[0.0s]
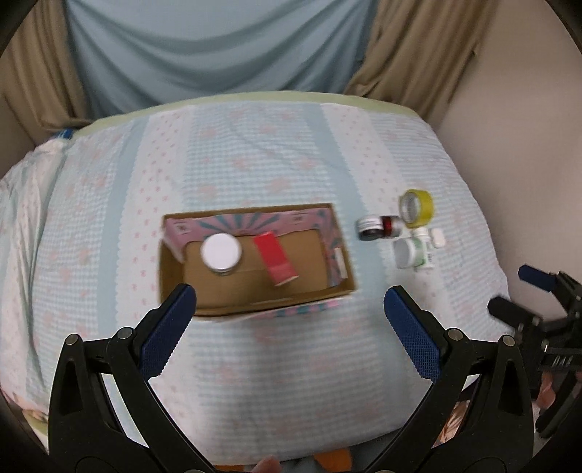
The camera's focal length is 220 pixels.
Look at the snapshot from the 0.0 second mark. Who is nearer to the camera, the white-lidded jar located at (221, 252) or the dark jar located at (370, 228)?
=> white-lidded jar
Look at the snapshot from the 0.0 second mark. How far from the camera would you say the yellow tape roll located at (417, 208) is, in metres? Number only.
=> 0.499
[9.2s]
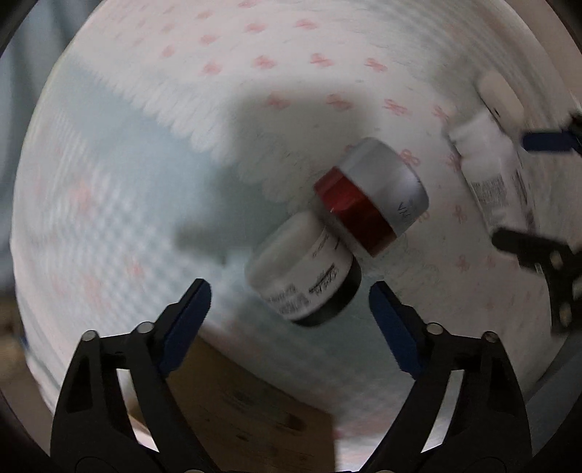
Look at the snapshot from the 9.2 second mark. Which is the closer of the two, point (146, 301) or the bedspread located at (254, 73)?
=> bedspread located at (254, 73)
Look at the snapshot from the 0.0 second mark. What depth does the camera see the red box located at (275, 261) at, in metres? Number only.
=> 0.418
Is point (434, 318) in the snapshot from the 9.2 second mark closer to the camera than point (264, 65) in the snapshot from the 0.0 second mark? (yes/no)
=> yes
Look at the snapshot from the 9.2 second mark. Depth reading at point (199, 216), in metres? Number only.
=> 0.143
